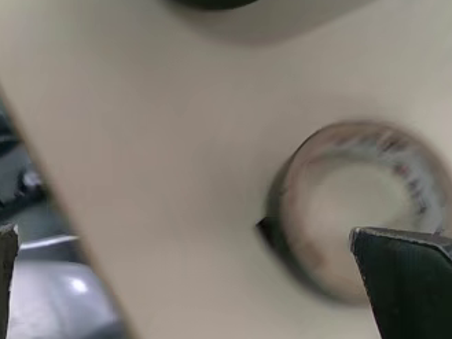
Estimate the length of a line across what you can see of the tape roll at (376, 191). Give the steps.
True size ≈ 5.4 cm
Opposite edges: (284, 260), (432, 151)
Apparent size = √((432 − 284)² + (260 − 151)²) = 184 px
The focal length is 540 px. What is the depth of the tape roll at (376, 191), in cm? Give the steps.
Depth = focal length × true size ÷ apparent size = 540 × 5.4 ÷ 184 = 15.8 cm
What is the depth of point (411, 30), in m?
0.173
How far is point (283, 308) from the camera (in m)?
0.160
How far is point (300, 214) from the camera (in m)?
0.152
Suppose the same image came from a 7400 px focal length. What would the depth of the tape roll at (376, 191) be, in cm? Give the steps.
Depth = focal length × true size ÷ apparent size = 7400 × 5.4 ÷ 184 = 217.2 cm
